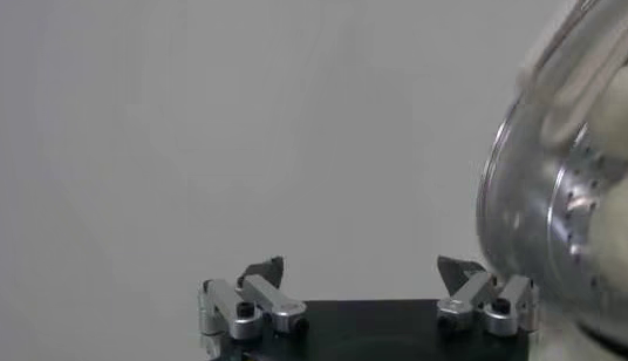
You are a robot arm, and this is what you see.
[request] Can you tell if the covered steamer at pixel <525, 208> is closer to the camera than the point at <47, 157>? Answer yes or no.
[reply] Yes
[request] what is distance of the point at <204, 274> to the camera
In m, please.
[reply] Roughly 0.677 m.
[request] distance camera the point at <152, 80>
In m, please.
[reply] 0.621 m.
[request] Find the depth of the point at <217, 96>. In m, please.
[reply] It's 0.609 m away.
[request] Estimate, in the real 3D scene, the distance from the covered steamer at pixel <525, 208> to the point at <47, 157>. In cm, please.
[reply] I get 72.5 cm.
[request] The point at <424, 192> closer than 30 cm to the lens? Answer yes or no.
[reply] No
